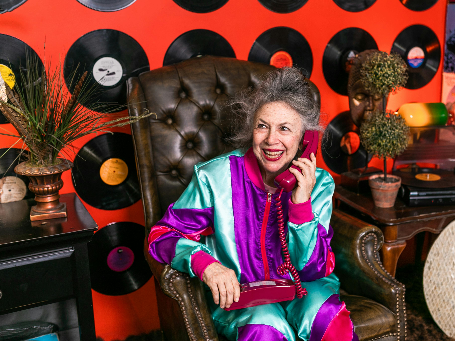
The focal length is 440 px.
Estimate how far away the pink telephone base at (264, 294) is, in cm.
149.7
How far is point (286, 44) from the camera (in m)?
2.396
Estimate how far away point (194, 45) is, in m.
2.197
